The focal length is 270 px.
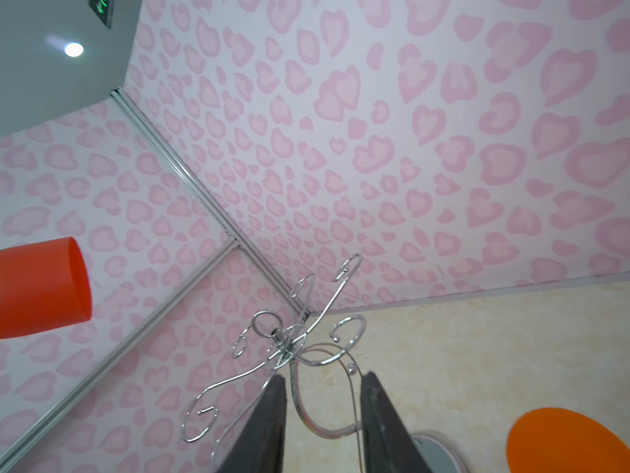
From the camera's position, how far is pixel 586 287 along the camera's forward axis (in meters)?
0.443

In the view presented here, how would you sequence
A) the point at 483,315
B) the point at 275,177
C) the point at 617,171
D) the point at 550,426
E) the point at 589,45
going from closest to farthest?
the point at 550,426, the point at 589,45, the point at 617,171, the point at 483,315, the point at 275,177

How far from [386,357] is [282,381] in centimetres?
59.8

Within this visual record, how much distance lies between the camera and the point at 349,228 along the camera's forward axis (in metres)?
0.705

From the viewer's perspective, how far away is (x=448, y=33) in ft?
1.279

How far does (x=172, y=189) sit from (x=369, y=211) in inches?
26.04

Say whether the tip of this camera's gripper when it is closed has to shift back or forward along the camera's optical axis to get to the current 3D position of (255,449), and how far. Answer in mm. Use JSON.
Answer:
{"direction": "back", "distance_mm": 32}

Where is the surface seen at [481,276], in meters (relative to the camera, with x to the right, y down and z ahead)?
(0.373, 0.083, 0.583)

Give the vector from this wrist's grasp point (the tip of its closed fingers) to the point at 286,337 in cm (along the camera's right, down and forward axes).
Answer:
(-3.2, 5.3, 19.7)

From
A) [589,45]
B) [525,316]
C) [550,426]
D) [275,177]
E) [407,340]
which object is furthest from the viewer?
[275,177]

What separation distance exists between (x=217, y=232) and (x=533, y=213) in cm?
88.1

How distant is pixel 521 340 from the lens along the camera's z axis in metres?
0.450

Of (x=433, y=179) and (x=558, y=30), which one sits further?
(x=433, y=179)

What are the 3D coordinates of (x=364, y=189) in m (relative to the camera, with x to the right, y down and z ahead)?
(0.117, -0.102, 0.615)

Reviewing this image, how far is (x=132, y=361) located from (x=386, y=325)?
0.689 m

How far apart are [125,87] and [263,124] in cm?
51.9

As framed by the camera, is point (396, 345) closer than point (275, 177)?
Yes

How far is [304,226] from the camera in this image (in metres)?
0.794

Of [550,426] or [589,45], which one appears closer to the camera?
[550,426]

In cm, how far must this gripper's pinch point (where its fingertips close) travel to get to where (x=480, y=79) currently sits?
48.3

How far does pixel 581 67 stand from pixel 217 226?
0.946 m

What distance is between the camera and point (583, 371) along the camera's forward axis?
366 mm

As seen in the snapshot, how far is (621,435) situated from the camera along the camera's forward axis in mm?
300

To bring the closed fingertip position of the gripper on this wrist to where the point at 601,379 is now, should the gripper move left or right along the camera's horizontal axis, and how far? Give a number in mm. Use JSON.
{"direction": "right", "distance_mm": 387}

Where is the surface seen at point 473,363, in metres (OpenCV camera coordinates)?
(0.289, 0.216, 0.473)

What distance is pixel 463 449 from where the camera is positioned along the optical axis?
0.391m

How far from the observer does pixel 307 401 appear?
0.680 m
